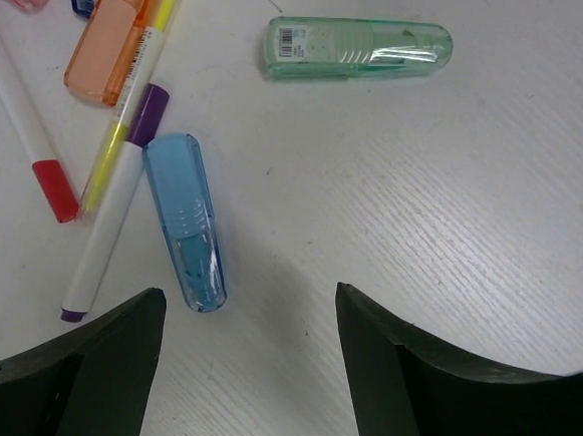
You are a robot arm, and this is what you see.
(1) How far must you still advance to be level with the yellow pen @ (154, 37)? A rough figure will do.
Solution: 12 cm
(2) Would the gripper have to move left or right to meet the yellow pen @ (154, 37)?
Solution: Left
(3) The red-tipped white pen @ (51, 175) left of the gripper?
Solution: Yes
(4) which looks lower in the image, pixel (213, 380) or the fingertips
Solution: Pixel (213, 380)
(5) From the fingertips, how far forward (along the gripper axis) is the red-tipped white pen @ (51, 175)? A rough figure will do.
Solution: 7 cm
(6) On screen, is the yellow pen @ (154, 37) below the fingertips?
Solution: No
